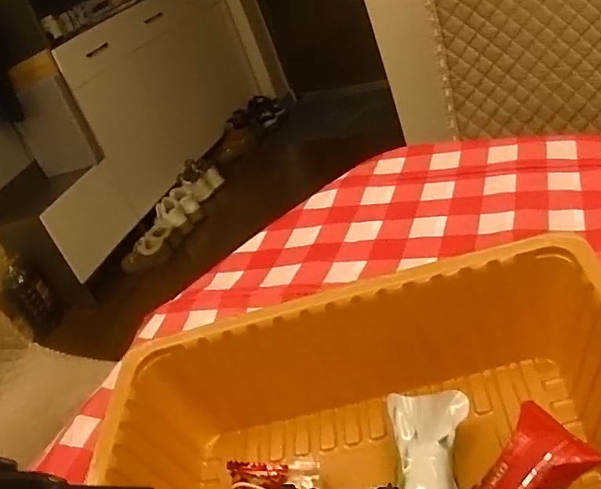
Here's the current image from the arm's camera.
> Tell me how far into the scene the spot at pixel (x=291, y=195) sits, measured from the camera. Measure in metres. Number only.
2.34
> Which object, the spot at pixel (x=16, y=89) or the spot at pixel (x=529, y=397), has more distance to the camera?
spot at pixel (x=16, y=89)
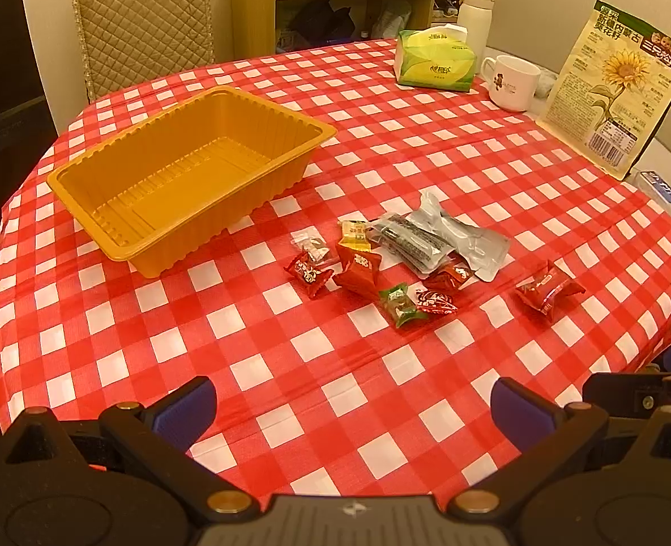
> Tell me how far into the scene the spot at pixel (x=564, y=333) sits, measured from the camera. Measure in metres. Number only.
0.37
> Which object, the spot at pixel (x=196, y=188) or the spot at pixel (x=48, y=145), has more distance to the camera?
spot at pixel (x=48, y=145)
